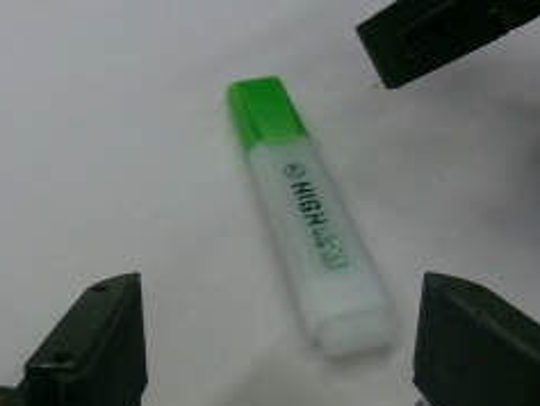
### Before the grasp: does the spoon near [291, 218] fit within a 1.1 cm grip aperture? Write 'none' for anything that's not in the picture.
none

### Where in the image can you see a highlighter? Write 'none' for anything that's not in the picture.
[313, 254]

